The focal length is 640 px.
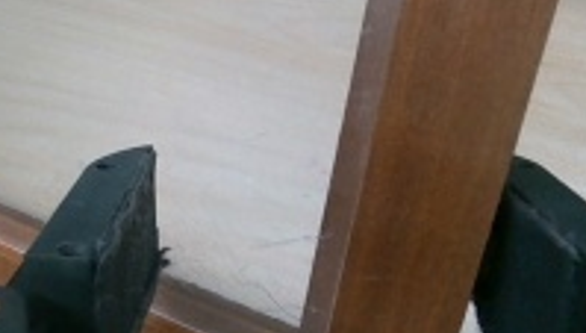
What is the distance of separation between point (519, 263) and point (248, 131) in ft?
0.461

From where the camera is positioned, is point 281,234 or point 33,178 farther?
point 33,178

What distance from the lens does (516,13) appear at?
7.0 cm

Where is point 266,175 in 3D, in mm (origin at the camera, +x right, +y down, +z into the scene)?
(-9, 3, 202)

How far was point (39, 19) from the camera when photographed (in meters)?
0.258

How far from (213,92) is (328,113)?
42mm

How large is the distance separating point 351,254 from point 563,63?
0.165m

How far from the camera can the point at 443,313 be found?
0.267 feet

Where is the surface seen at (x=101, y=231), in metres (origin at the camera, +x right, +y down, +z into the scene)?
(-0.023, 0.008, 0.076)

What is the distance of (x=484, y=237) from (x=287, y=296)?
0.106m

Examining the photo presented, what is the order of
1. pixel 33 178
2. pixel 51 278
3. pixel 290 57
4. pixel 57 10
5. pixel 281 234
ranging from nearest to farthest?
pixel 51 278
pixel 281 234
pixel 33 178
pixel 290 57
pixel 57 10

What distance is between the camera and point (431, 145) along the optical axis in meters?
0.077

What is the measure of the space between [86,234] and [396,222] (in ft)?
0.123

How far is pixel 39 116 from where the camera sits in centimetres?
22.6

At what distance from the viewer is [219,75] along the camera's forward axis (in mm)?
230

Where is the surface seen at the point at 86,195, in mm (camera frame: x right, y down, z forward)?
(-28, 4, 84)

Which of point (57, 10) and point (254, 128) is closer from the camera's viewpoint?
point (254, 128)

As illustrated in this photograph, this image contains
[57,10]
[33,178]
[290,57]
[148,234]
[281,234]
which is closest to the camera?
[148,234]

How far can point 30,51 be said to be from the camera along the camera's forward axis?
247mm

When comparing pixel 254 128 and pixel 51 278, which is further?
pixel 254 128

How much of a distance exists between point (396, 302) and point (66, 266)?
0.133 feet

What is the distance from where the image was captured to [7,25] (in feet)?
0.845

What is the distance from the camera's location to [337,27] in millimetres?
238
